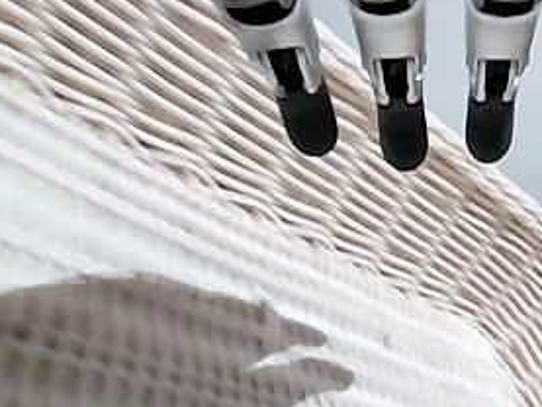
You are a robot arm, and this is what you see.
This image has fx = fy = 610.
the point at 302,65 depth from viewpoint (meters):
0.135
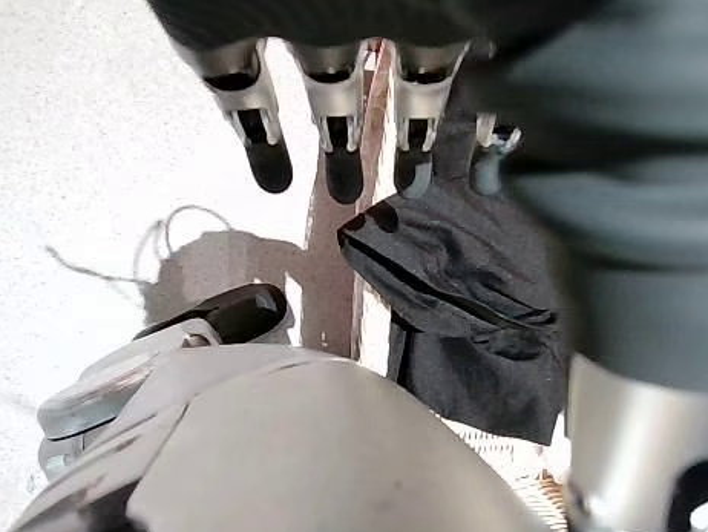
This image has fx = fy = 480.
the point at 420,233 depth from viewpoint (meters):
0.315
